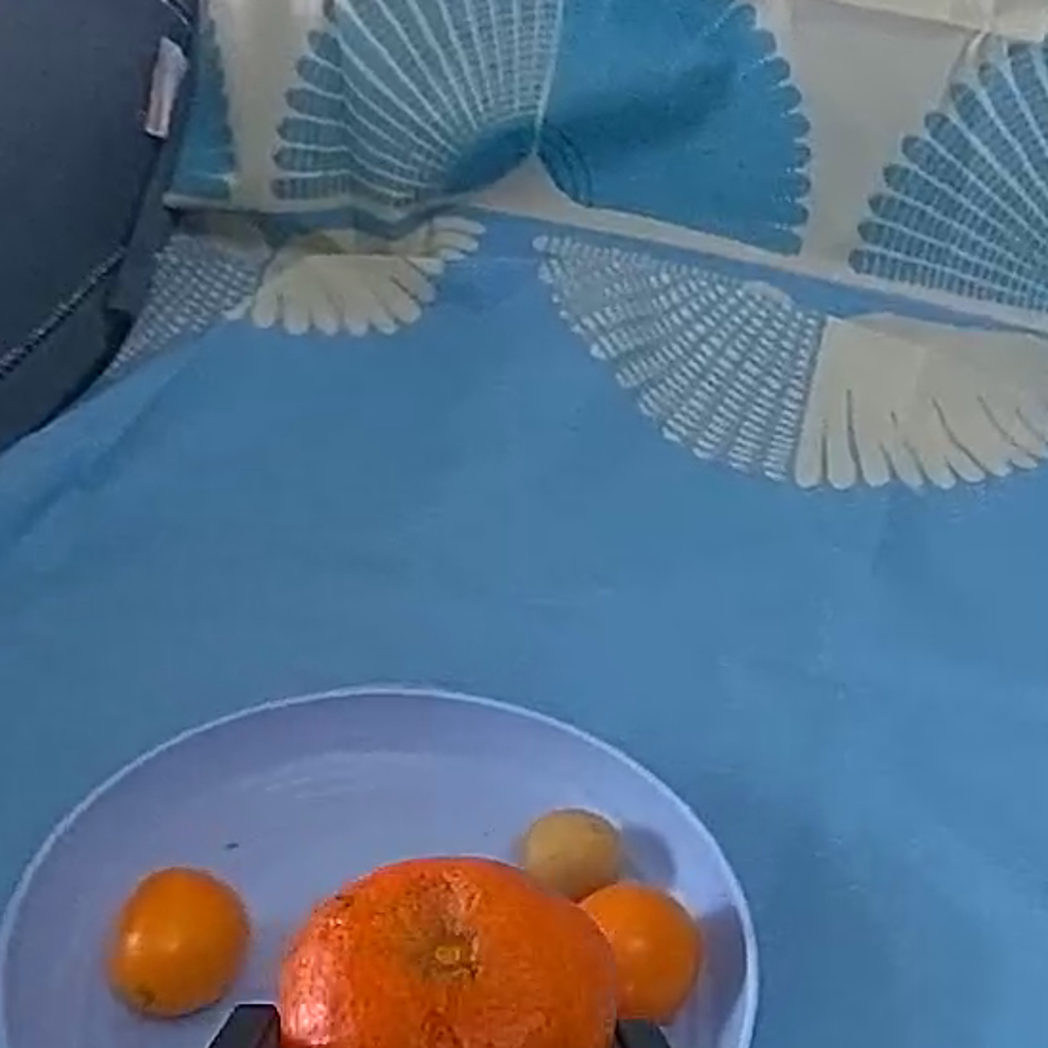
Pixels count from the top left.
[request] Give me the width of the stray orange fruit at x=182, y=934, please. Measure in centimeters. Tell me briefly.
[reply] The estimated width of the stray orange fruit at x=182, y=934 is 3.4 centimeters.
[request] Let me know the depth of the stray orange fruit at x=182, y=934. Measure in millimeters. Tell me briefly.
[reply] The z-distance from the camera to the stray orange fruit at x=182, y=934 is 360 millimeters.
